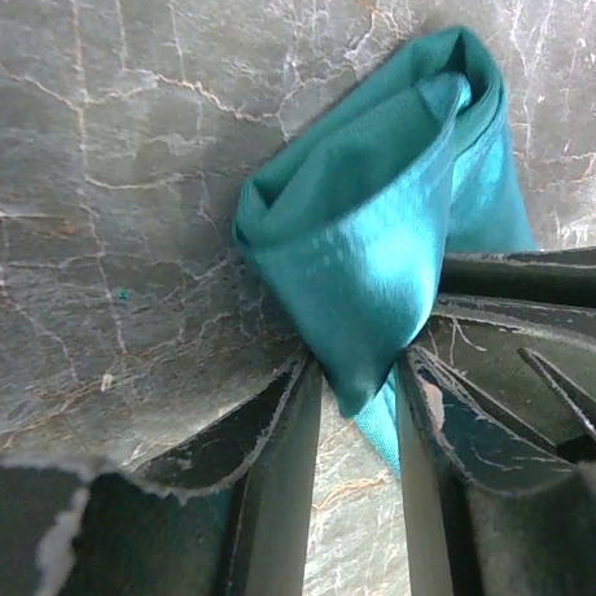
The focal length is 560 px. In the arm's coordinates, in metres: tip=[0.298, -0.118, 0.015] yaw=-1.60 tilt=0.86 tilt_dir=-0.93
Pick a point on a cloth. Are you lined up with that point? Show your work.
Cloth: at (388, 191)
Where the gripper would land if lowered straight down: (354, 356)
Error right in the picture ~ -0.008 m, ignoring height (the point only appears right of the landing spot because of the viewpoint)
Error up in the picture ~ 0.050 m
Picture right, in the arm's axes = (cos(yaw), sin(yaw)) = (cos(-1.60), sin(-1.60)) = (-0.029, -1.000)
Picture up, in the arm's axes = (-sin(yaw), cos(yaw)) = (1.000, -0.029)
Move = error right * picture right + error up * picture up = -0.008 * (-0.029, -1.000) + 0.050 * (1.000, -0.029) = (0.050, 0.007) m
New position = tip + move = (0.298, -0.118) + (0.050, 0.007) = (0.348, -0.111) m
Length of the move = sqrt(0.050**2 + 0.007**2) = 0.050 m
Lined up (within 0.02 m)? 0.050 >= 0.02, so no
